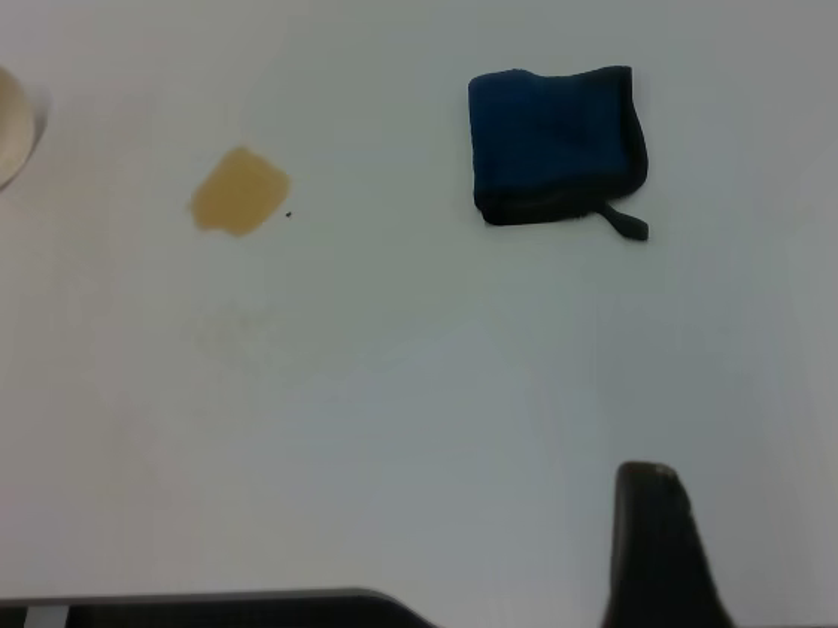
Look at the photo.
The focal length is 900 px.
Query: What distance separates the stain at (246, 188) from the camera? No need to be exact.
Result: 61 centimeters.
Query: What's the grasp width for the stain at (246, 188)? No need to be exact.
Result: 6 centimeters.
